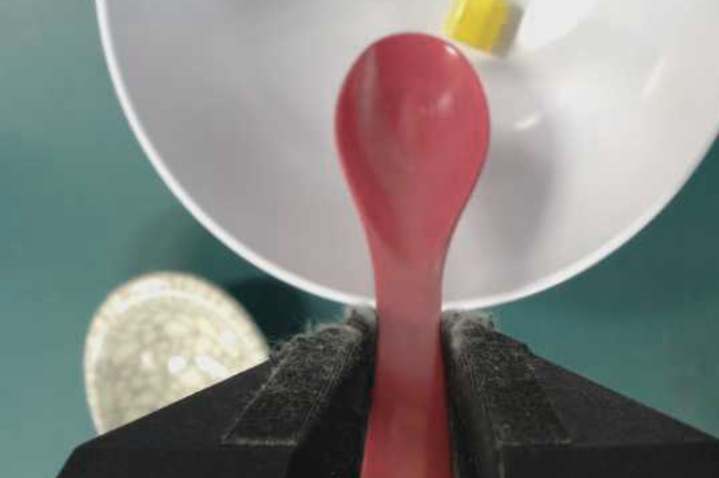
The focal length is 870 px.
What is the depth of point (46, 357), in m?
0.312
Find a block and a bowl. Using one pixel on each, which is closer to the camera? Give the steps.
Block: pixel (479, 20), depth ≈ 24.2 cm
Bowl: pixel (643, 146), depth ≈ 22.0 cm
Comparison: 22.0 < 24.2
Closer: bowl
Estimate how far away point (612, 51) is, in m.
0.238
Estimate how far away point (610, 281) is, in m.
0.272
